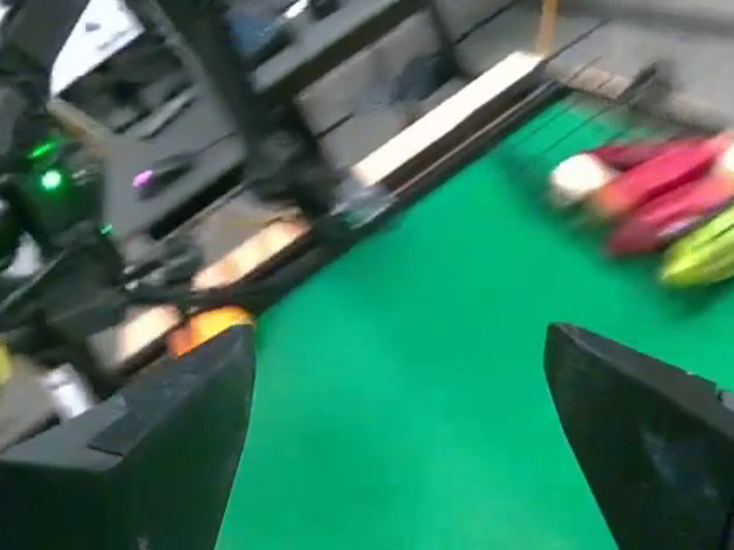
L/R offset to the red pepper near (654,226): 251 mm right
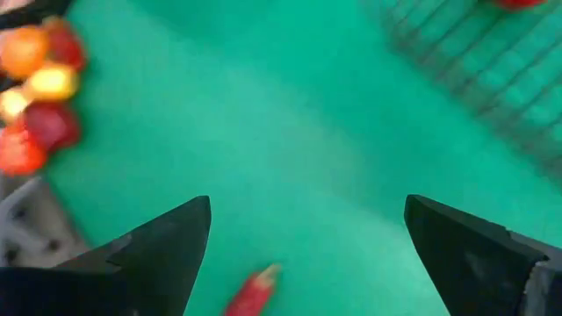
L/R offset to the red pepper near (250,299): 55 mm left
